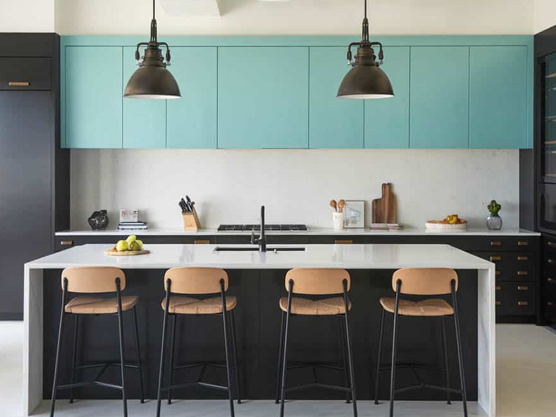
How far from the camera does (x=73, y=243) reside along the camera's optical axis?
623 centimetres

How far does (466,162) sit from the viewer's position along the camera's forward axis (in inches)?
271

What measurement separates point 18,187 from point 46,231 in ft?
1.67

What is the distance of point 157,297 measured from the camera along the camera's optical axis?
13.7 feet

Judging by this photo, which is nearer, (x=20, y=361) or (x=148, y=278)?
(x=148, y=278)

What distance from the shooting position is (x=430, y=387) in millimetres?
3831

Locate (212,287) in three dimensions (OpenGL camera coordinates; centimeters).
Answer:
(-38, -45, -370)

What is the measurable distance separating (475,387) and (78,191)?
177 inches

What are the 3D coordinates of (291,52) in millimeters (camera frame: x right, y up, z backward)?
(135, 1544, -6427)

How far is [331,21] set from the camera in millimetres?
6634

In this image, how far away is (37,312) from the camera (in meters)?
4.07

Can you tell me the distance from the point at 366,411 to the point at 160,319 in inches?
55.7

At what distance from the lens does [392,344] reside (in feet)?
13.2

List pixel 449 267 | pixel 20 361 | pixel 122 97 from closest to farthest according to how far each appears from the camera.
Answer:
pixel 449 267
pixel 20 361
pixel 122 97

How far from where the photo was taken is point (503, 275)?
20.7 ft

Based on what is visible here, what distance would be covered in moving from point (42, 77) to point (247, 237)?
2526 millimetres

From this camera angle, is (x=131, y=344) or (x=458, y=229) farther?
(x=458, y=229)

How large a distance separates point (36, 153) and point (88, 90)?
2.66ft

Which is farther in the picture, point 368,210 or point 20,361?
point 368,210

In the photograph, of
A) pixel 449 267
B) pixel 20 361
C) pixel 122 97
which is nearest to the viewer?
pixel 449 267

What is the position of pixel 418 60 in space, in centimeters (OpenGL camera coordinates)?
(139, 146, -643)

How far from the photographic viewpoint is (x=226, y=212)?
6.86 meters

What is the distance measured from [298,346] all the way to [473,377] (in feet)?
3.74
